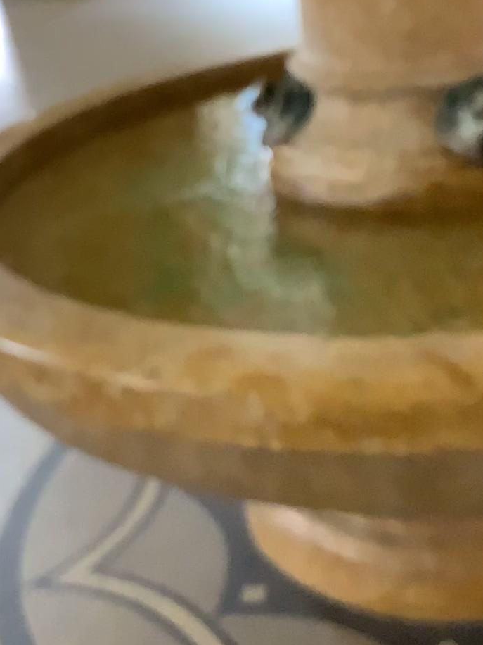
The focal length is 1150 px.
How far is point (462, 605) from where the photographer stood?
211 centimetres

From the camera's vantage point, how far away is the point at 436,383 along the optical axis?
132cm

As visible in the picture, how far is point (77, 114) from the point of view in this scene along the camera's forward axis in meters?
2.66

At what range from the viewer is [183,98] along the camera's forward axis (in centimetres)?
286

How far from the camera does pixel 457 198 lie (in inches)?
75.5

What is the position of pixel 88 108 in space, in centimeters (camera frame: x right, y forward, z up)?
(-36, 268, 50)

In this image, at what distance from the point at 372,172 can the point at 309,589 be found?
83 cm

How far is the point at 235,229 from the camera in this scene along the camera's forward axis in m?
2.27

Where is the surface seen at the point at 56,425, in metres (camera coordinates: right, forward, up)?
(-0.25, 1.58, -0.14)

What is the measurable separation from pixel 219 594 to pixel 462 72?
1.10 meters

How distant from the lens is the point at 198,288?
213 cm

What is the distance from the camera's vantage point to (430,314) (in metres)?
1.81

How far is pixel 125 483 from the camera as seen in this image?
269 centimetres

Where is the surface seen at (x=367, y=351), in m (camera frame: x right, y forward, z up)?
(0.15, 1.35, -0.03)
